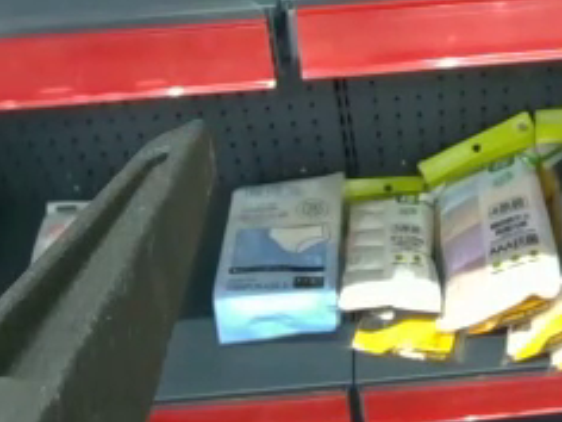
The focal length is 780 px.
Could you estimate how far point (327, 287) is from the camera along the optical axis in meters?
0.779

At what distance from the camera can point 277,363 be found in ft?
2.564

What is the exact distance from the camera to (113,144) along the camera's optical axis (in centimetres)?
92.7

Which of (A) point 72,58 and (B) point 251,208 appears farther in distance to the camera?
(B) point 251,208

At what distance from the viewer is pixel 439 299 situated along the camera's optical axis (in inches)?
29.67

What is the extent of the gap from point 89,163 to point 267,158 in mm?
199

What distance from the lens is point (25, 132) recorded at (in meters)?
0.931

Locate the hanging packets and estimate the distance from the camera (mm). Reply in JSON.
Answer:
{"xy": [498, 237], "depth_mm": 749}

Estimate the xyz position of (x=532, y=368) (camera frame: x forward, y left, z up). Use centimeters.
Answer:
(71.6, -23.4, -15.0)

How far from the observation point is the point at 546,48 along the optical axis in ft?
1.420

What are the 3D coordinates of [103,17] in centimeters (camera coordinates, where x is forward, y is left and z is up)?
(46.5, 9.6, 10.8)

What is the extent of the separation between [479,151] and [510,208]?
0.329 feet

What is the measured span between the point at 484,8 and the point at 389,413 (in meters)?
0.445

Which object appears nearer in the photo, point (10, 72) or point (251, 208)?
point (10, 72)

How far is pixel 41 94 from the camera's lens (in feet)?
1.589

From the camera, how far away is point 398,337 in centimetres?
76.1

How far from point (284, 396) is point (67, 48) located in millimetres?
411
